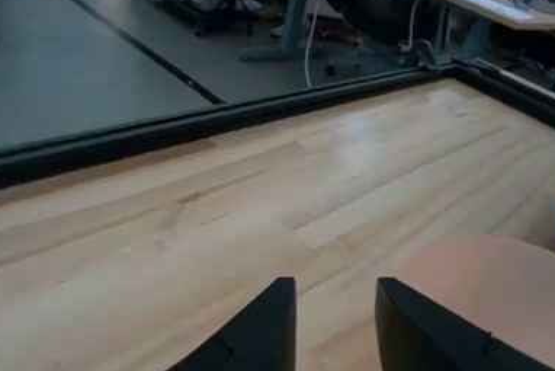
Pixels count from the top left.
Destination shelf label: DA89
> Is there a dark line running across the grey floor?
Yes, a dark line runs across the grey floor.
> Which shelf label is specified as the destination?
The specified destination shelf label is DA89.
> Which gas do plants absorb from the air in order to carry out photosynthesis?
Plants absorb carbon dioxide from the air for photosynthesis.
> In the end effector's frame, what displacement reaches the spot seen at column 542, row 317?
14.9 centimetres right, then 10.7 centimetres down, then 16.8 centimetres forward
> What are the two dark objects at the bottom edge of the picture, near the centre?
They are the fingers of a gripper.
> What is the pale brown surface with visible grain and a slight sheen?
A wooden tabletop
